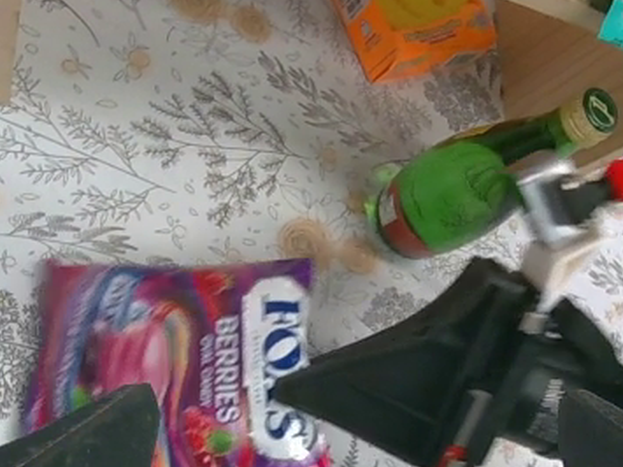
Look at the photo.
1. Using top-left origin pixel coordinates, which of the green bottle at x=455, y=192 or the orange packet at x=402, y=7 has the minimum vertical coordinate?
the orange packet
2. If you crop this photo from the top edge downward, is the green bottle at x=455, y=192 the last of the two to be cut away, compared with the orange packet at x=402, y=7?
yes
